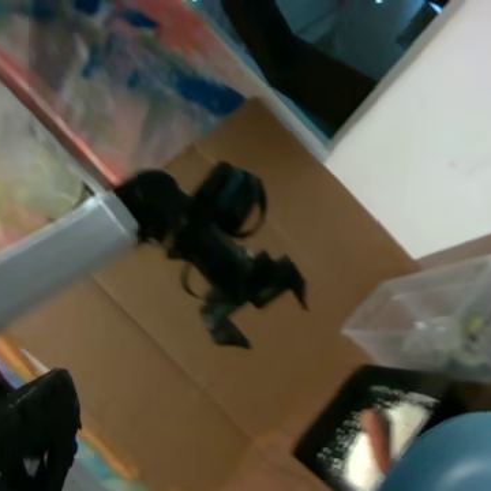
Sideways and up-down adjustment to point the claw at the plate at pixel (469, 457)? In m, please. right by 0.171 m and down by 0.284 m
What is the depth gap between the gripper fingertips and the plate at pixel (469, 457), along the approach direction only? In m, please. 0.222 m
